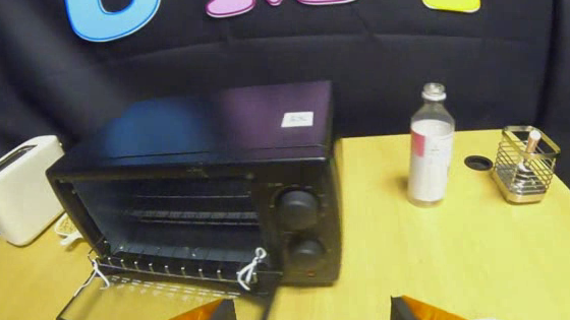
Question: what's the real distance point (300, 308) to the wooden table @ (523, 271)
A. 273 mm
B. 126 mm
C. 59 mm
Answer: A.

Question: what's the real distance point (234, 134) to point (138, 71)
A. 314 mm
B. 1172 mm
C. 606 mm
Answer: C.

Question: what's the real distance point (48, 190) to point (286, 282)
A. 521 mm
B. 328 mm
Answer: A.

Question: what's the real distance point (433, 231) to point (522, 277)
A. 420 mm
B. 86 mm
C. 146 mm
D. 248 mm
Answer: C.

Question: How far away does the wooden table @ (523, 271) sit from the point where this was shot?
A. 1184 mm
B. 301 mm
C. 597 mm
D. 2346 mm
Answer: B.

